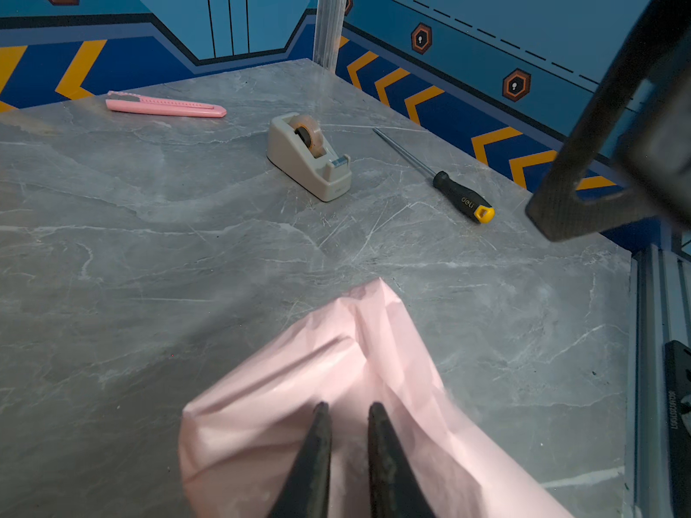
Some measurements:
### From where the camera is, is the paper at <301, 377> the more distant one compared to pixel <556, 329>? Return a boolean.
False

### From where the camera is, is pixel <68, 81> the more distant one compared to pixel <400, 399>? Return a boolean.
True

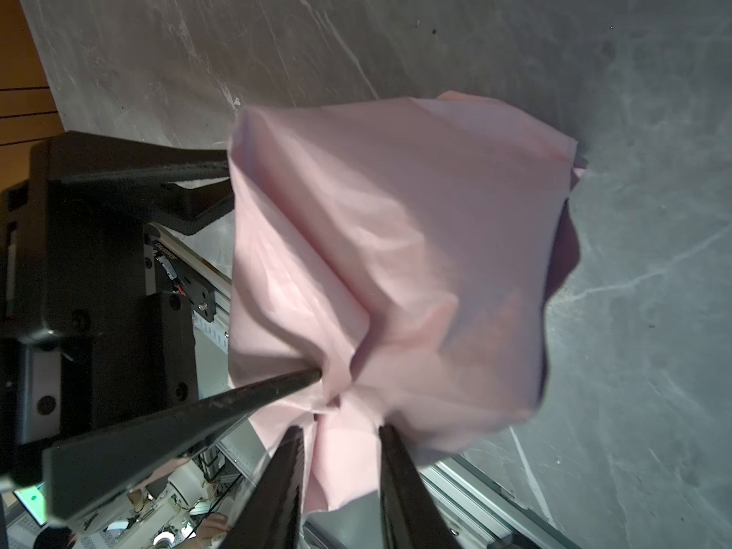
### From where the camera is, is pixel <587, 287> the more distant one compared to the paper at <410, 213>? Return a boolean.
True

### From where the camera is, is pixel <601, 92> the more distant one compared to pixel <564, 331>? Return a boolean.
False

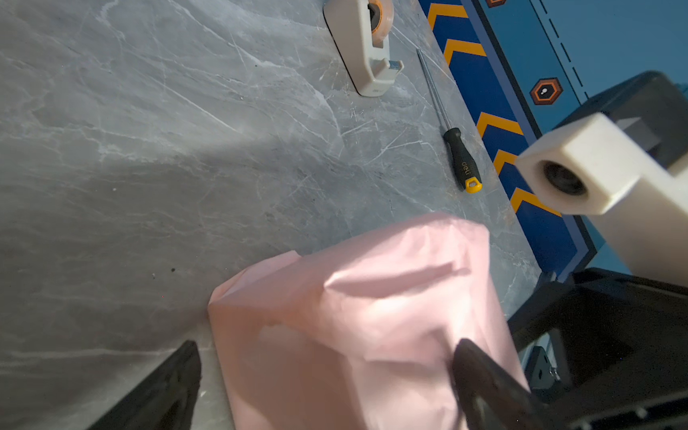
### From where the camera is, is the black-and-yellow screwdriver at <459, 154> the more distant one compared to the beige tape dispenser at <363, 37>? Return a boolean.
True

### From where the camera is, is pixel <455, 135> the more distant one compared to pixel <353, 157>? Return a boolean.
True

